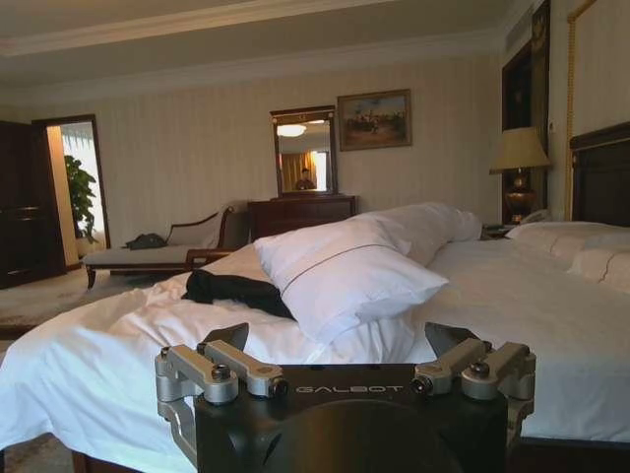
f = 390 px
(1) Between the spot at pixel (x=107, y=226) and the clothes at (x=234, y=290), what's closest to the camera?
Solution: The clothes at (x=234, y=290).
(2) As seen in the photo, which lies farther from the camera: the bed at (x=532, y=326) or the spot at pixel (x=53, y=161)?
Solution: The spot at pixel (x=53, y=161).
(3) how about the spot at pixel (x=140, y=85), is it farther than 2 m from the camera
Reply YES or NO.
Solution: YES.
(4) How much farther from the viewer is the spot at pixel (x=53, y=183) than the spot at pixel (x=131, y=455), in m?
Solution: 3.97 m.
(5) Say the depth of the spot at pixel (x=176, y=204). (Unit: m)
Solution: 4.58 m.
